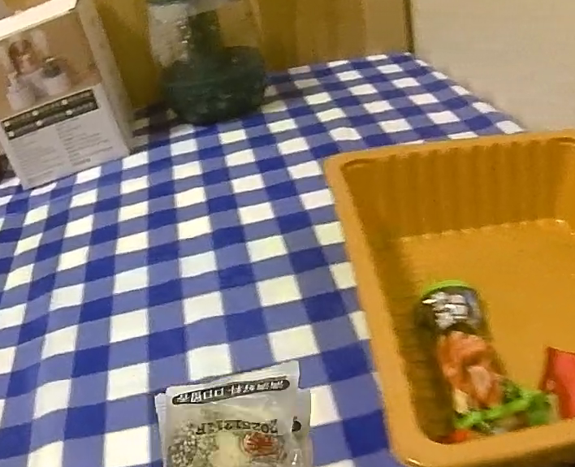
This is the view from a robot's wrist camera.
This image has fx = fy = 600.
Verify: the surface at 275,440 has smaller depth from the camera than the surface at 2,343. Reply YES or NO.
YES
Say the depth of the surface at 402,417. Tell me briefly.
The surface at 402,417 sits about 10 inches away.
How far from the camera would you say the surface at 21,436 is? Tell me briefly.
Roughly 14 inches.
6.5 inches: is the surface at 480,275 farther than that from the camera? Reply YES or NO.
YES
Guess how far the surface at 17,42 is from the lens. Tell me briefly.
Somewhere near 22 inches.
How far does the surface at 214,465 lie from the point of view of this shot? Tell me briefly.
It's 5 inches away.
